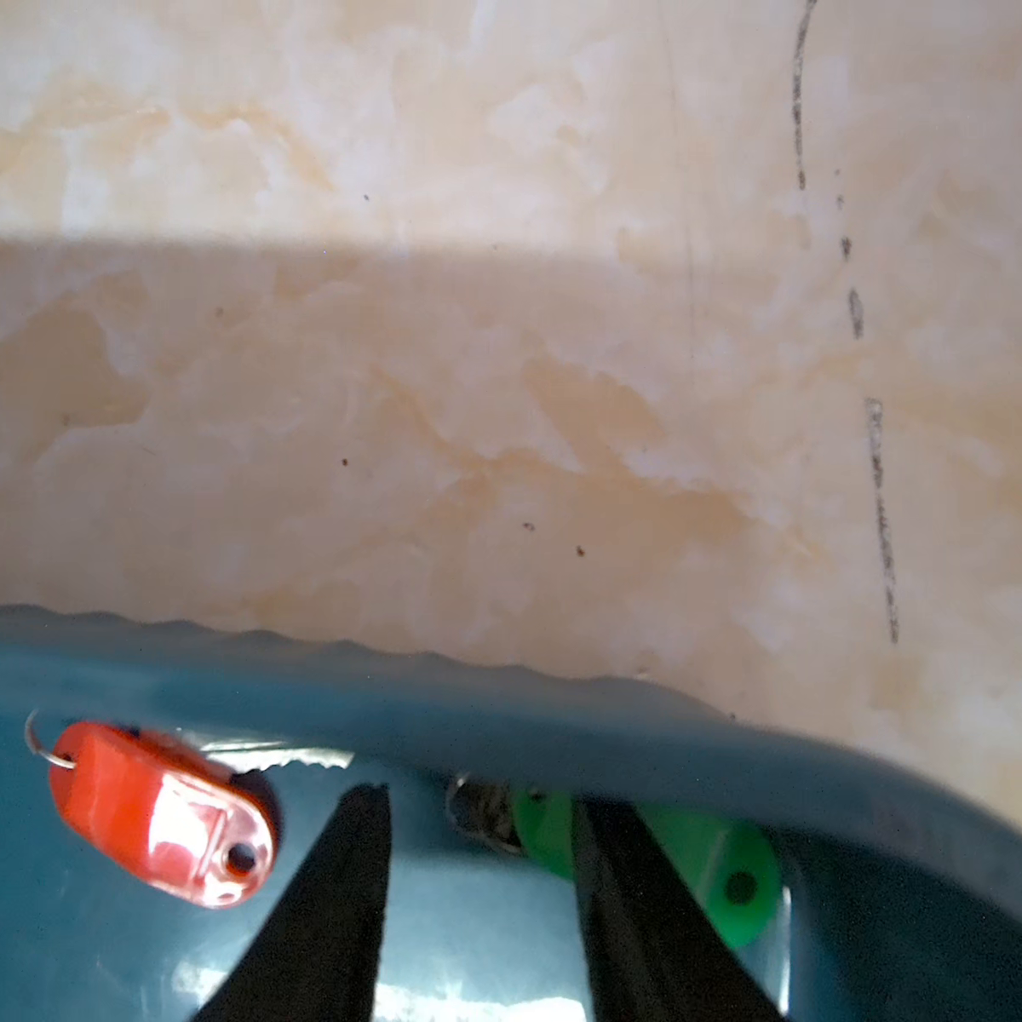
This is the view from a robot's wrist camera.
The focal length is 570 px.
From the red-tag key @ (160, 819) to the green-tag key @ (728, 872) it is 106 mm.
The object referred to as the red-tag key @ (160, 819) is roughly 54 mm long.
